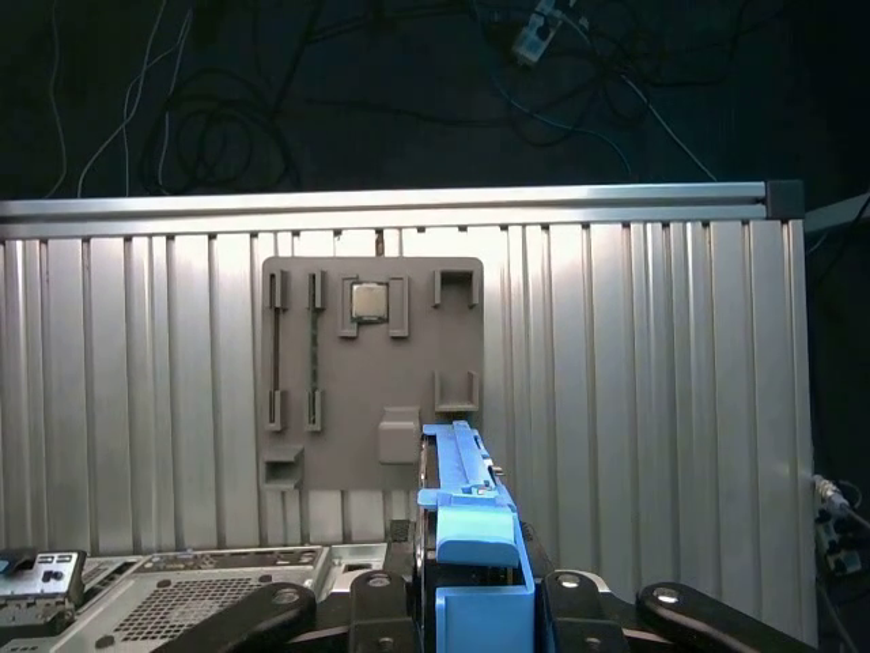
The width across the grey tray works out to 200 mm.
Looking at the disk and the ribbed table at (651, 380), the one further back is the ribbed table.
The estimated depth of the grey tray from the camera is 502 mm.
In the real scene, the disk at (468, 536) and the grey tray at (373, 408) are separated by 400 mm, point to point.
